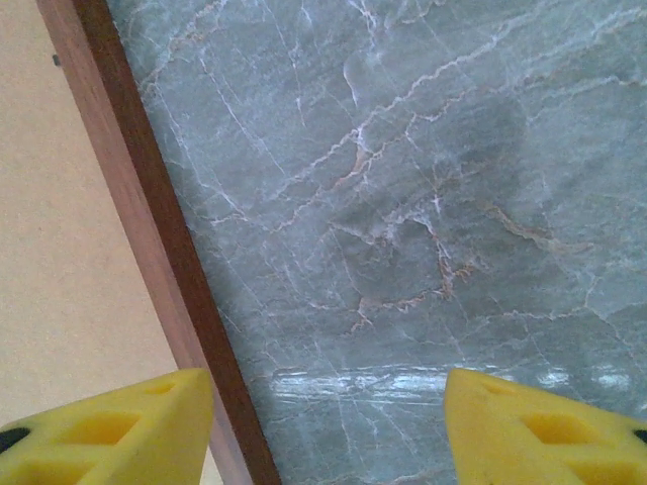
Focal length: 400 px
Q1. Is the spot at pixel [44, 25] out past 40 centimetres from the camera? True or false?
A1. False

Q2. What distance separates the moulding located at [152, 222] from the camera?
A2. I'd say 14.3 centimetres.

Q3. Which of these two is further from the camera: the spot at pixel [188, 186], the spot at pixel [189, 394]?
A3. The spot at pixel [188, 186] is more distant.

